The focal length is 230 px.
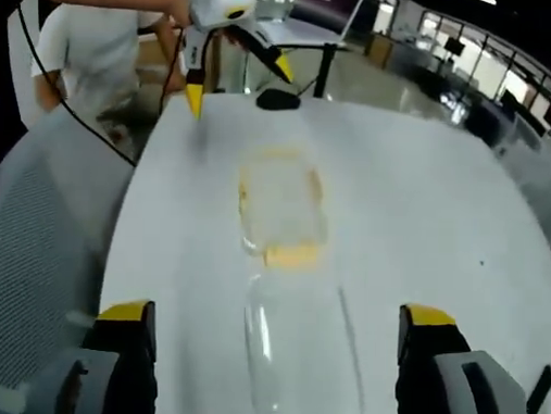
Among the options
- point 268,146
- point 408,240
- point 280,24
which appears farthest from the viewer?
point 280,24

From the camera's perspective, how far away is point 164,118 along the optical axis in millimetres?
418

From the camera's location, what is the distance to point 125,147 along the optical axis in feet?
2.114

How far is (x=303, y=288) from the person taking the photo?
0.787 ft

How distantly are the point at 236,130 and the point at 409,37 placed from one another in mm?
5584

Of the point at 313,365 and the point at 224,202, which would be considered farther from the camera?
the point at 224,202

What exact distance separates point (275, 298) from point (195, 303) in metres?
0.085

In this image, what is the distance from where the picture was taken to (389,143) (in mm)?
453

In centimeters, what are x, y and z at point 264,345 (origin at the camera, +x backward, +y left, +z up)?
(-19.8, 1.0, -13.6)

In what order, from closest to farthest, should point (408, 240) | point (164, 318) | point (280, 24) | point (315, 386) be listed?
point (315, 386), point (164, 318), point (408, 240), point (280, 24)

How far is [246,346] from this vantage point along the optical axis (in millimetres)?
195

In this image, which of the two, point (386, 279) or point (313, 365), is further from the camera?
point (386, 279)

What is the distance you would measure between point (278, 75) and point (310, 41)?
264 millimetres

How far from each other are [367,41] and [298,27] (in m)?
5.267

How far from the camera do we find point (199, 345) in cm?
18.8

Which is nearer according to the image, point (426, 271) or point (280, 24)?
point (426, 271)

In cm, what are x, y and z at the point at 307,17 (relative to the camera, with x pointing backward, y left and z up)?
(-53.4, -10.0, 59.0)

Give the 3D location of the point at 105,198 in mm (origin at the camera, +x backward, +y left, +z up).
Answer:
(-261, 240, 12)

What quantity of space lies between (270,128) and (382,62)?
4.804m

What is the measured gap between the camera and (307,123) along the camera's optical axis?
0.452 m

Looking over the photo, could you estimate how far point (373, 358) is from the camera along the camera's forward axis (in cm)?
19.3

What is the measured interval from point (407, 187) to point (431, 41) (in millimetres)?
5436

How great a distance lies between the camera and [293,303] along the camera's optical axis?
0.749 ft
